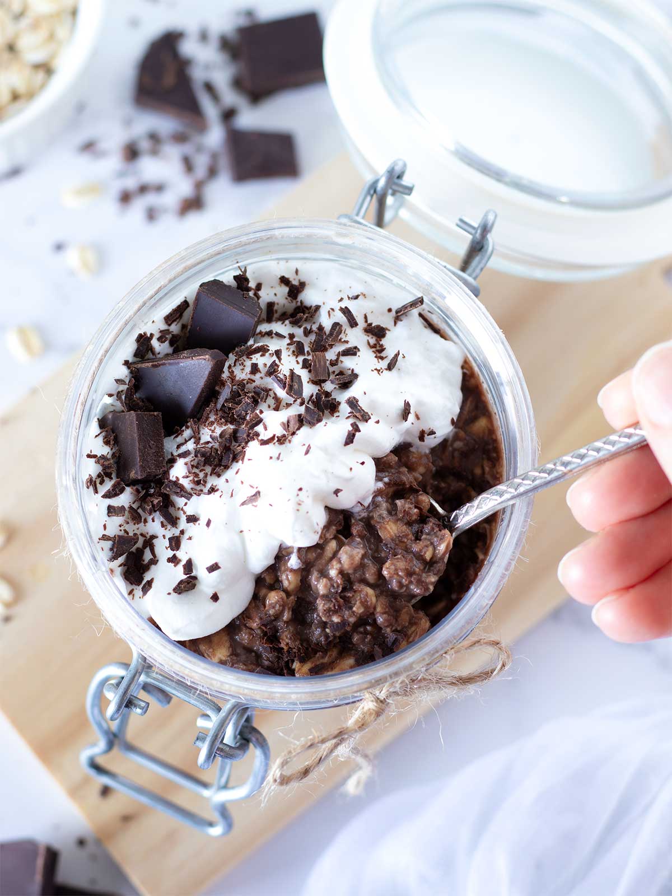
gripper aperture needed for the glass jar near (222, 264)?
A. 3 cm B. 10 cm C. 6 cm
B. 10 cm
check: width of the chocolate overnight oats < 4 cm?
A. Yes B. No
B. No
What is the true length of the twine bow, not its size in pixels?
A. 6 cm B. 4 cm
A. 6 cm
